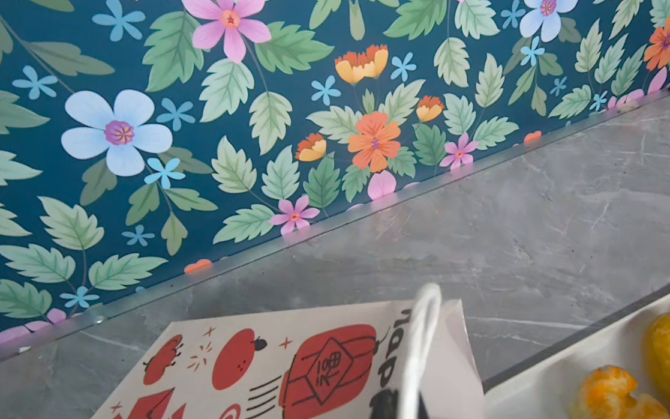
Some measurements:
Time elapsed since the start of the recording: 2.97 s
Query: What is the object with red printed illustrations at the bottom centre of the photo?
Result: A paper bag
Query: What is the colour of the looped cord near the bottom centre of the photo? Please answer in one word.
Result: White
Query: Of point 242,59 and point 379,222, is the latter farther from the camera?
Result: Yep
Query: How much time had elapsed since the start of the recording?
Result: 2.97 seconds
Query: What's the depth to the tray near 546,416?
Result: Roughly 32.7 cm
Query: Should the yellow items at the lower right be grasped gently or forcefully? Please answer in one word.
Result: Gently
